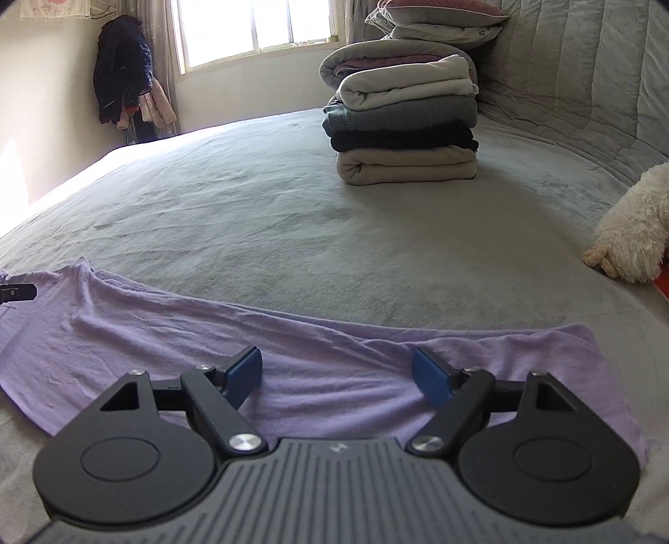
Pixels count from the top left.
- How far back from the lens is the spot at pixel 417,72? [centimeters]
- 32.2 centimeters from the camera.
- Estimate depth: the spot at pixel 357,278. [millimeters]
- That's 223 millimeters.
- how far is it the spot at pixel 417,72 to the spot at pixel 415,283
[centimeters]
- Estimated: 29.1 centimeters.
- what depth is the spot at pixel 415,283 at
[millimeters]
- 210 millimeters.
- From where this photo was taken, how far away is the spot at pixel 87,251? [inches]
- Roughly 13.4 inches.
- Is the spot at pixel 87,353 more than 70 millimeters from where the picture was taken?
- Yep.
